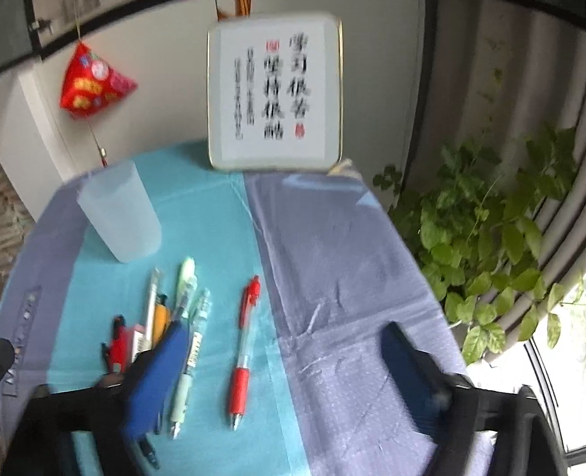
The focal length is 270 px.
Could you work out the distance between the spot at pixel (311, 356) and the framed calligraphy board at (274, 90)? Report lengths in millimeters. 327 millimeters
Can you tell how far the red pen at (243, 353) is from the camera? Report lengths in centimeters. 19.8 centimeters
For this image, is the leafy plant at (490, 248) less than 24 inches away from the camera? yes
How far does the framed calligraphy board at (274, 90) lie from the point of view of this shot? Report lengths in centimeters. 33.8 centimeters
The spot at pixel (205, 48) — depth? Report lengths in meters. 0.509 meters
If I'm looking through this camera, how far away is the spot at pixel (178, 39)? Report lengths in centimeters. 47.5 centimeters
